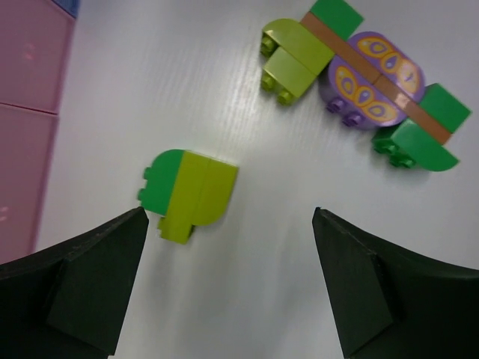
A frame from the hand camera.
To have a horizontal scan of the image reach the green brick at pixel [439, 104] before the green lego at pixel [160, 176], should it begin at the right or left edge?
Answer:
right
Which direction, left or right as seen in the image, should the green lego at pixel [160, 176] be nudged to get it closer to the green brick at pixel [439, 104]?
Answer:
right
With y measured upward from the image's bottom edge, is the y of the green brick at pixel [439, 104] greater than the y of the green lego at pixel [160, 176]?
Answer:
yes
